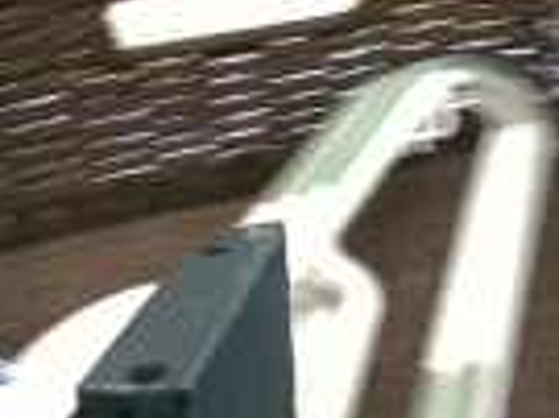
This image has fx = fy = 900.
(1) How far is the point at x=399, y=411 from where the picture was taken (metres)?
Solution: Maybe 0.299 m.
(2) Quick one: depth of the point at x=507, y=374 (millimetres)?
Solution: Its depth is about 302 mm.
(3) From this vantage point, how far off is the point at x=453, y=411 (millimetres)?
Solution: It's 291 mm away.
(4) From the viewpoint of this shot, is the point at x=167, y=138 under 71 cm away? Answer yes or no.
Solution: Yes.
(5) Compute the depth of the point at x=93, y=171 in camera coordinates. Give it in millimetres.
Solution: Roughly 354 mm from the viewpoint.
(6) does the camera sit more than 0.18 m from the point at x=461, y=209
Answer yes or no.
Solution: Yes.
